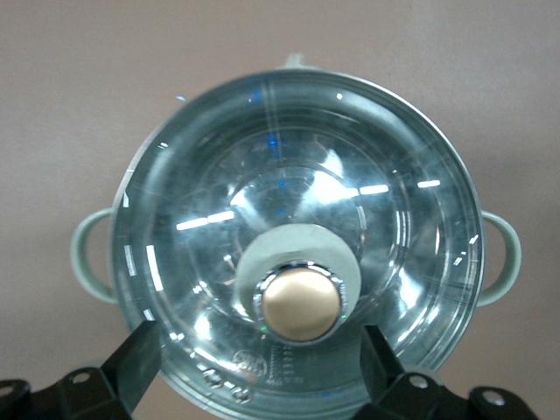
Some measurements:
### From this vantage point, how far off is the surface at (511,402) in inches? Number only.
3.7

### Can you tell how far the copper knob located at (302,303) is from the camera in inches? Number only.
5.9

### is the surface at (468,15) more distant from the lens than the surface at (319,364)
Yes

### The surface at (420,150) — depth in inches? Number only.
8.0

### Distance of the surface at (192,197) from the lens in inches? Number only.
8.7

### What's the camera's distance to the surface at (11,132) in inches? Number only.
13.2

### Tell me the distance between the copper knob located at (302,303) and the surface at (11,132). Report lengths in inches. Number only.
14.0

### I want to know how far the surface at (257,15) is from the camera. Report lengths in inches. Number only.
12.5

